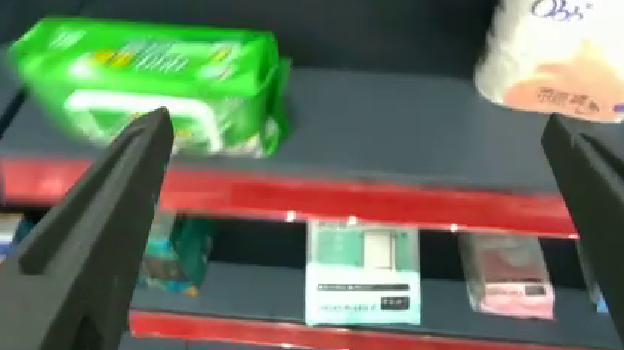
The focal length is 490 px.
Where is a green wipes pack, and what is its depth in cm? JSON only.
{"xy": [148, 83], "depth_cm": 36.9}
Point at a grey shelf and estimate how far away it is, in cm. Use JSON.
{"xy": [413, 114], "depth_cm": 47.2}
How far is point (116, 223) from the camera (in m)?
0.094
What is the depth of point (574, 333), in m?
0.743
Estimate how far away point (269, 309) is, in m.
0.776
